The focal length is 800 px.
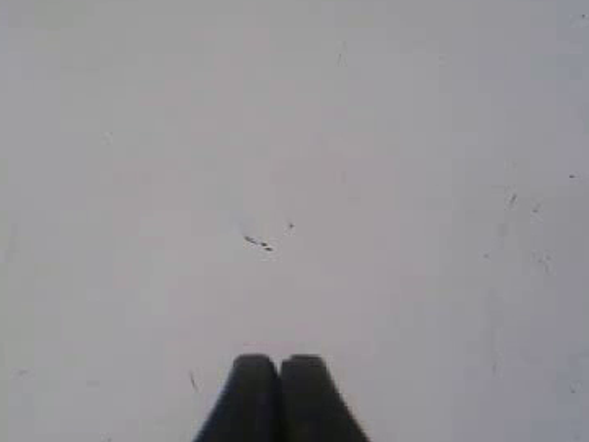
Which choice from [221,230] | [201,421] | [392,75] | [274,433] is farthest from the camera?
[392,75]

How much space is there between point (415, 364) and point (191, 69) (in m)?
0.21

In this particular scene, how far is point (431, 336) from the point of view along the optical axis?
279mm

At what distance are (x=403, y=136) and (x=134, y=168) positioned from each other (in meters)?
0.12

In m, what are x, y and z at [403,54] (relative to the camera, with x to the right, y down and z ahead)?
(0.056, -0.085, 0.412)

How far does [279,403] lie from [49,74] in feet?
1.15

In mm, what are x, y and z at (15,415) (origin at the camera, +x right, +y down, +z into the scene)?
(-90, 63, 260)

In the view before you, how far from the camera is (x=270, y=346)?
277mm

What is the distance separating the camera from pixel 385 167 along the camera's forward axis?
0.35m

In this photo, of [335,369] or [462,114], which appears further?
[462,114]

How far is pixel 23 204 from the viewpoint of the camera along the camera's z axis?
1.102 ft

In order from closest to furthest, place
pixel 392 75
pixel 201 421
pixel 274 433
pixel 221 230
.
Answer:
pixel 274 433
pixel 201 421
pixel 221 230
pixel 392 75

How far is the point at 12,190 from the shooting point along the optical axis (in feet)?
1.13

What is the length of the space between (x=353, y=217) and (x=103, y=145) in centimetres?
12.3

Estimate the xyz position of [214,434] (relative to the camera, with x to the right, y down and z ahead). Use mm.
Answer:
(-9, 24, 92)

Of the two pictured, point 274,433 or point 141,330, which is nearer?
point 274,433

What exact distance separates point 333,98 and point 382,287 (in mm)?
124

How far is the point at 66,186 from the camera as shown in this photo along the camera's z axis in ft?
1.13

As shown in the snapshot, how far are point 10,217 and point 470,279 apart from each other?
0.19m

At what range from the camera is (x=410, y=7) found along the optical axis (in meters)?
0.45

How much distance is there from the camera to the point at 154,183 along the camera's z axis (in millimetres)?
344

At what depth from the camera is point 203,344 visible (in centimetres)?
27.8

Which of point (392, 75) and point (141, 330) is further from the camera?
point (392, 75)
